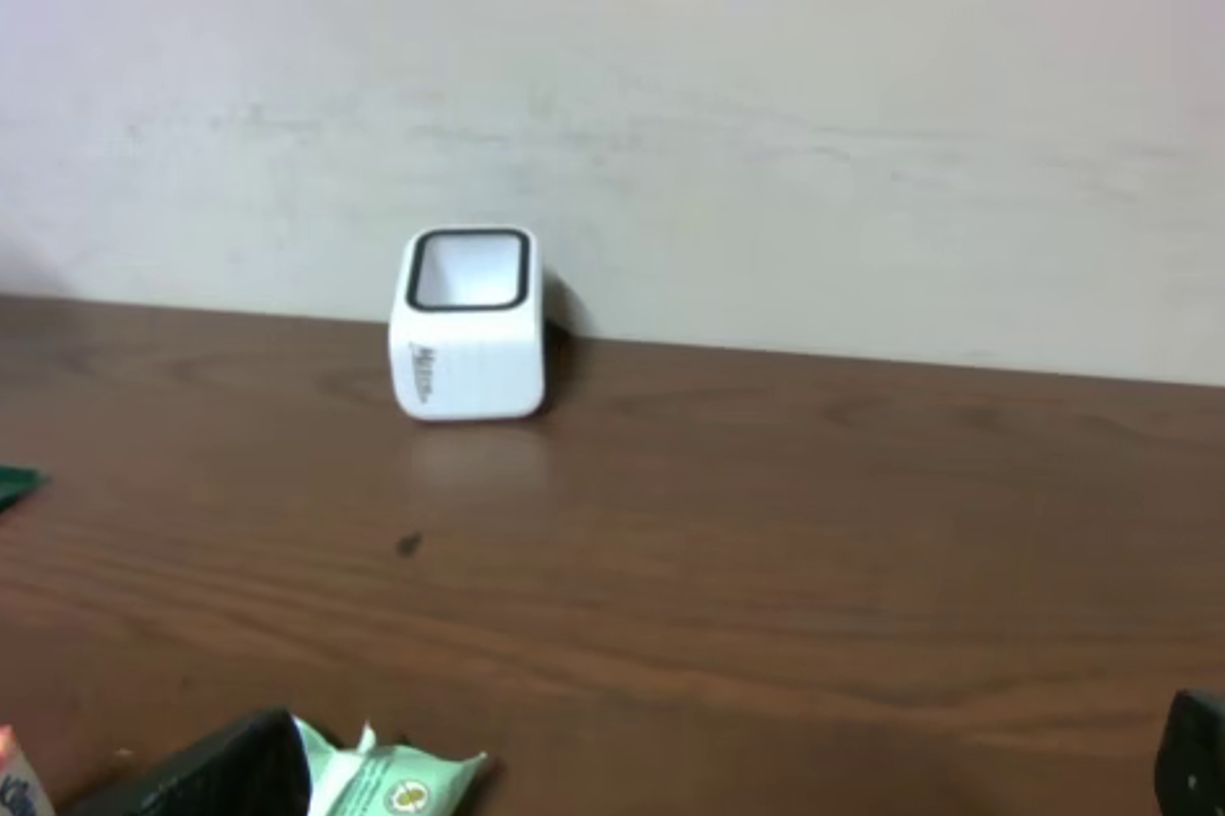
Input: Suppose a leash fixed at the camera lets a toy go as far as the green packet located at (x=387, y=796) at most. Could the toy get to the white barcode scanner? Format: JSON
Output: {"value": "no"}
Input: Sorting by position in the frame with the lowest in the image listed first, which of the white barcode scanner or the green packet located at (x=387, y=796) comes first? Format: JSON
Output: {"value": "the green packet"}
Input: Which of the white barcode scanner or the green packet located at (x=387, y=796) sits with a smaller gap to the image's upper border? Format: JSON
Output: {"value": "the white barcode scanner"}
